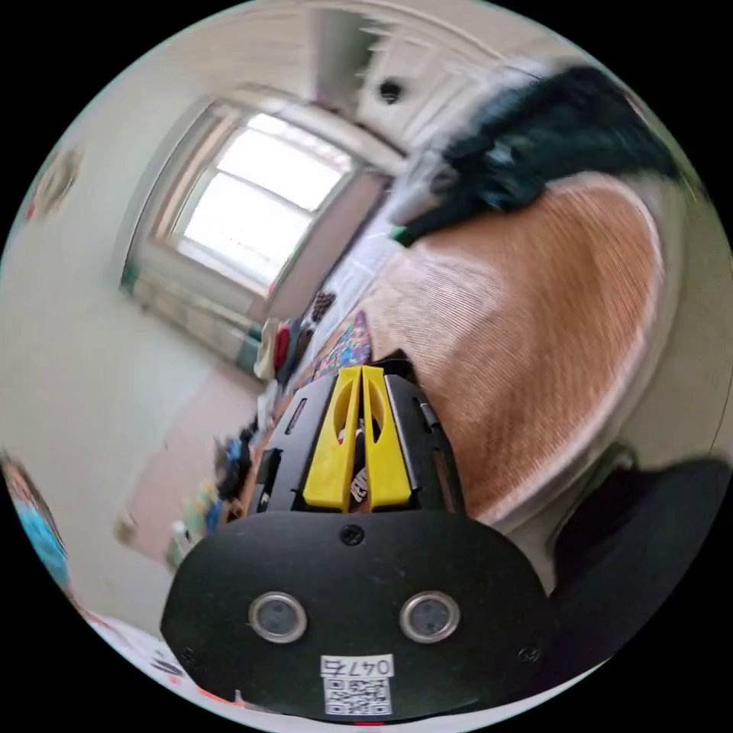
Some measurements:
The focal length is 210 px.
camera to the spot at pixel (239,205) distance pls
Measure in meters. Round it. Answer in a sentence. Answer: The spot at pixel (239,205) has a depth from the camera of 2.1 m.
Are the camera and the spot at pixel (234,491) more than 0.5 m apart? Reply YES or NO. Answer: YES
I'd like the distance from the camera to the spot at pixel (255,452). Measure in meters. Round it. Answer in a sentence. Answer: The distance between the camera and the spot at pixel (255,452) comes out to 1.2 m.
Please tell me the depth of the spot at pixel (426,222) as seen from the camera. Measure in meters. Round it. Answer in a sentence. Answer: The spot at pixel (426,222) is at a depth of 0.5 m.
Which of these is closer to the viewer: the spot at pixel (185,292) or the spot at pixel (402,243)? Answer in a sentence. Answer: Comparing how far the spot at pixel (185,292) and the spot at pixel (402,243) are from the camera, the nearer is the spot at pixel (402,243).
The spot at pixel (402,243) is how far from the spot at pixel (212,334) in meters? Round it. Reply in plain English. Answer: Straight-line distance, the spot at pixel (212,334) to the spot at pixel (402,243): 2.8 m.
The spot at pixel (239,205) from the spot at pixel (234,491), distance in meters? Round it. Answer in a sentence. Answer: The distance of the spot at pixel (239,205) from the spot at pixel (234,491) is about 3.3 m.
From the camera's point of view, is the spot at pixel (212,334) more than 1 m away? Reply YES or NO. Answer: YES
